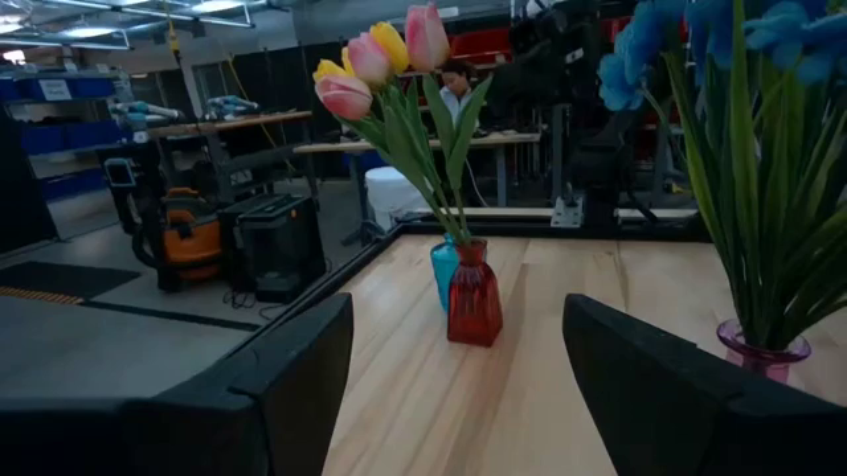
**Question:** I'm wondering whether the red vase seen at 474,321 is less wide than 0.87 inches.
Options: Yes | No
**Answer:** No

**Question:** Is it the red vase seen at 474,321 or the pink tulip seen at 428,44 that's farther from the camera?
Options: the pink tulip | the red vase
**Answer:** the red vase

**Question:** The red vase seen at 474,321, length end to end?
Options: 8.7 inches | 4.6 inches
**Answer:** 4.6 inches

